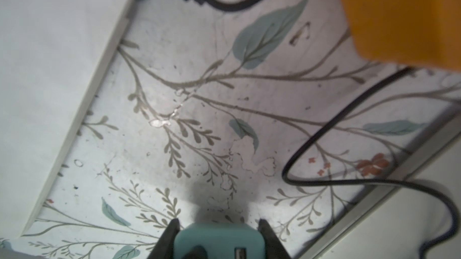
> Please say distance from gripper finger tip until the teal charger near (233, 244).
Around 0.026 m.
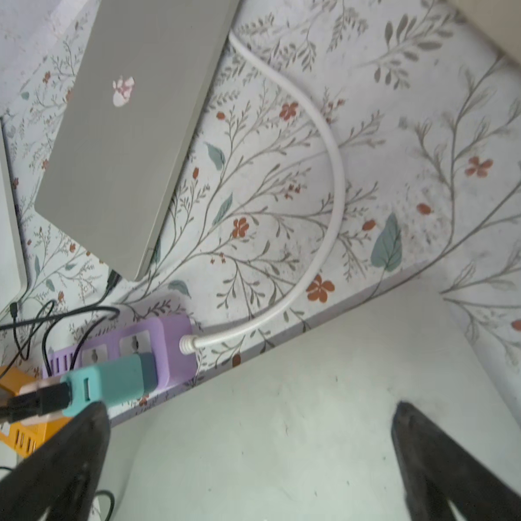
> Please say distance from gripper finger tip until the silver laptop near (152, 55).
Around 0.312 m.
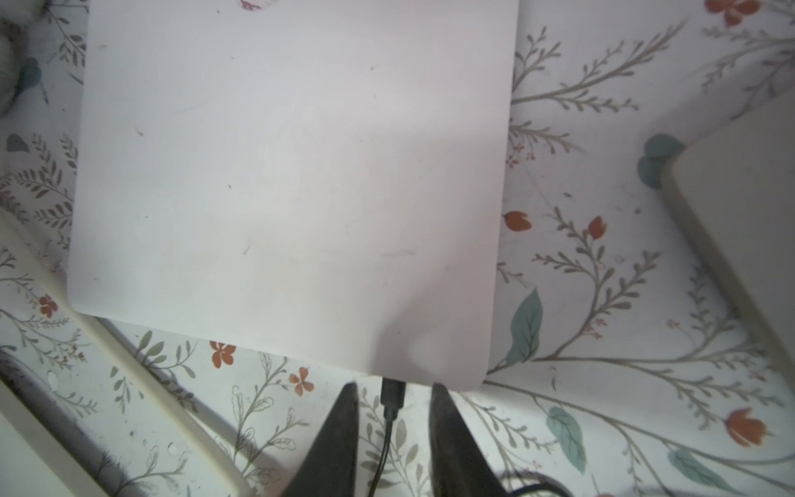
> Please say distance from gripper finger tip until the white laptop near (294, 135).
Around 0.102 m.
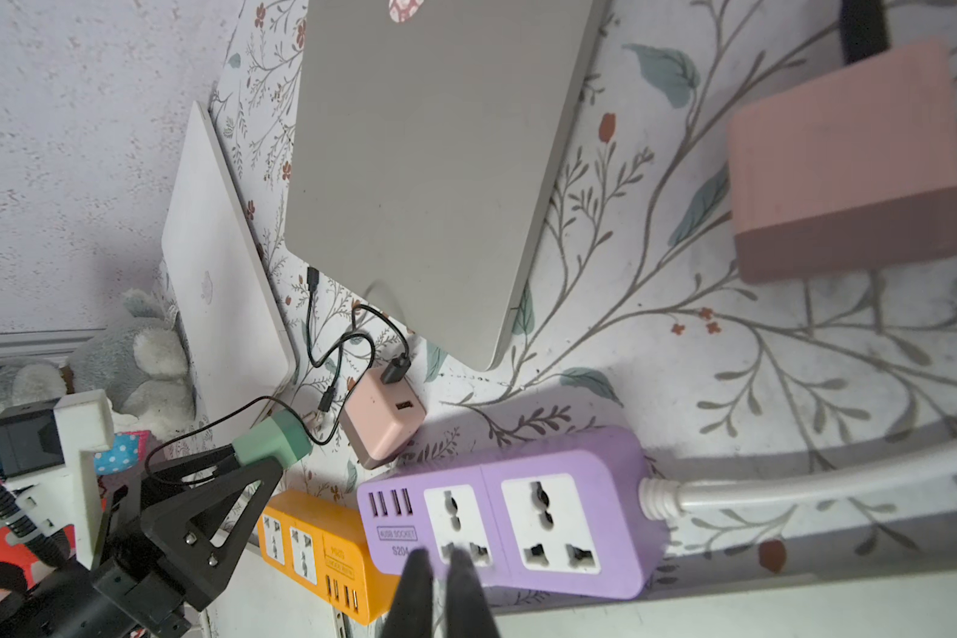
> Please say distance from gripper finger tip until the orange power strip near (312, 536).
Around 0.227 m.
